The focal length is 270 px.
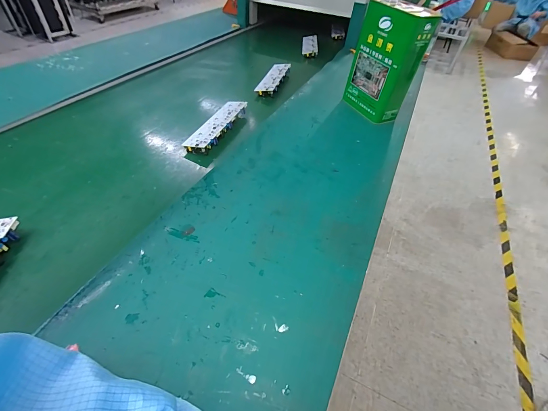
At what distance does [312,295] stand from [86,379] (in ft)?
0.93

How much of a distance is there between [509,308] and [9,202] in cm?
178.5

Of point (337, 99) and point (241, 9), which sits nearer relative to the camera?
point (337, 99)

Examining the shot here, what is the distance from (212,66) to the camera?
105.4 centimetres

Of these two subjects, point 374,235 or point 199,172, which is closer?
point 374,235

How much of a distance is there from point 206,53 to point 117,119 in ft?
2.04

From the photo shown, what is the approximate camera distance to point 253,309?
0.39 metres

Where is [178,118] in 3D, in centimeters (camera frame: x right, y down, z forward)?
(-26.3, -23.8, 75.3)

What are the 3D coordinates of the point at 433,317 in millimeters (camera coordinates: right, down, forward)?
(682, 481, 1174)

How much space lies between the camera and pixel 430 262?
4.588 ft

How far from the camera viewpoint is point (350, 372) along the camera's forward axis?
39.56 inches

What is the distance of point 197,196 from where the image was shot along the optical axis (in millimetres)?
519

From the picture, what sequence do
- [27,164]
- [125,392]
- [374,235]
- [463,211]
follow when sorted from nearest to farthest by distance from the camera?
[125,392] < [374,235] < [27,164] < [463,211]

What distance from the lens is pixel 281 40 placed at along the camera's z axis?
140.0 centimetres

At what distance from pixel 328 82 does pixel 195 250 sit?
2.463ft

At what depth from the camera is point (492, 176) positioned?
6.486 ft

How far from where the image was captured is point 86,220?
47.6cm

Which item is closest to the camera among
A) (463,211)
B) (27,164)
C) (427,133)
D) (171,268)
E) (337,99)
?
(171,268)

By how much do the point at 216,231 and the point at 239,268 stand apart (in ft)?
0.27

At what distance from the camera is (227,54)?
1.16 m

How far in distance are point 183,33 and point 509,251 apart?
200.0 centimetres

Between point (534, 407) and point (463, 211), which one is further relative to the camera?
point (463, 211)

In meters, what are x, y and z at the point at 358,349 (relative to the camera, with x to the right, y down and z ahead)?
(0.332, 0.562, 1.070)
